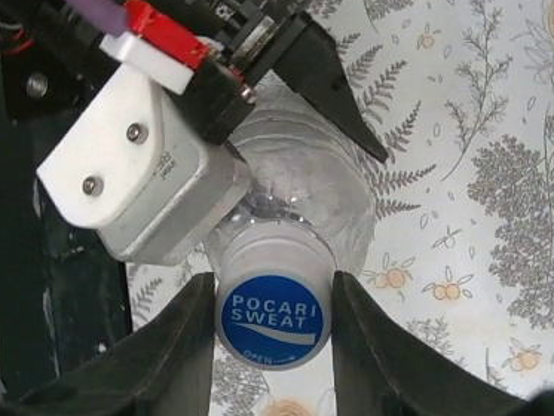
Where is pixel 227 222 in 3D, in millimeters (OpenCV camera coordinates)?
(-15, 4, 174)

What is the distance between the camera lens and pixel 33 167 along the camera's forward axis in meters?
0.467

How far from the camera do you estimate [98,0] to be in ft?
0.419

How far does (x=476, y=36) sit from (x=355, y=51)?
0.078m

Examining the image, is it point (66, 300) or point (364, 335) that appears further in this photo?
point (66, 300)

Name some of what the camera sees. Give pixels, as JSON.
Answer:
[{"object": "clear bottle", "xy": [311, 207]}]

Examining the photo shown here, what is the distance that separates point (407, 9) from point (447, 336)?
21.6 cm

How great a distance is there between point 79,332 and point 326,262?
0.358m

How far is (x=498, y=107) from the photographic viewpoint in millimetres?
368

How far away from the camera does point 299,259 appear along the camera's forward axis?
0.136 m

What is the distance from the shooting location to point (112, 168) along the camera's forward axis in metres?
0.158

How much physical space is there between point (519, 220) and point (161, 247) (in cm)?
27.1

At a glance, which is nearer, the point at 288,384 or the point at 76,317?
the point at 288,384

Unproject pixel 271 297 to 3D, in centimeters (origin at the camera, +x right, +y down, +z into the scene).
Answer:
(-0.1, 2.0, 13.2)

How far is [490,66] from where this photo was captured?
1.217 feet

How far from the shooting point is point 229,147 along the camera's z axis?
0.163m

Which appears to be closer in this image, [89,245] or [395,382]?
[395,382]

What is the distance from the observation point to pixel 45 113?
0.465m
